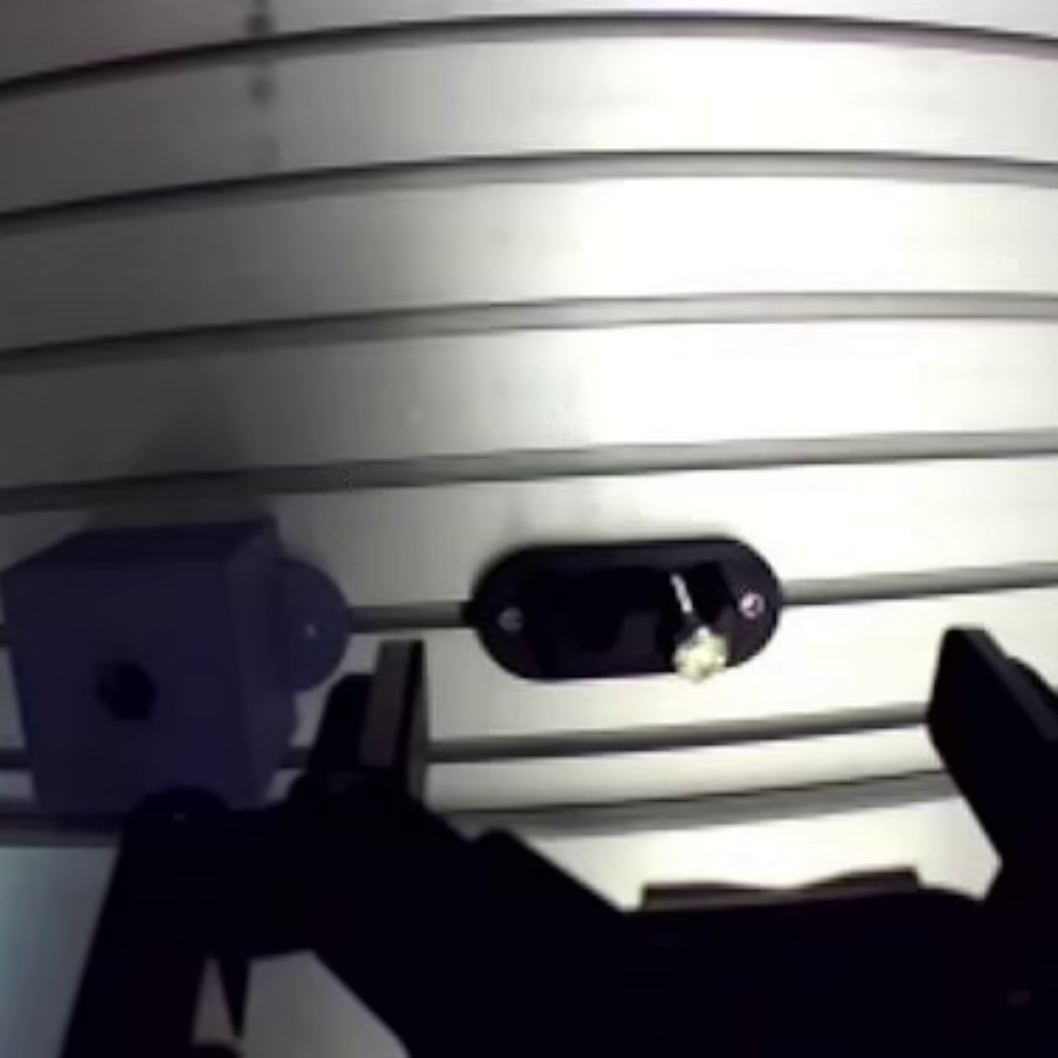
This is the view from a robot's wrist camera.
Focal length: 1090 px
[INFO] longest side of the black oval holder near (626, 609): 11 centimetres.
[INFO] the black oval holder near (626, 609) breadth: 5 centimetres.
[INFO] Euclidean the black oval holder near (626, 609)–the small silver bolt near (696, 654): 4 centimetres.
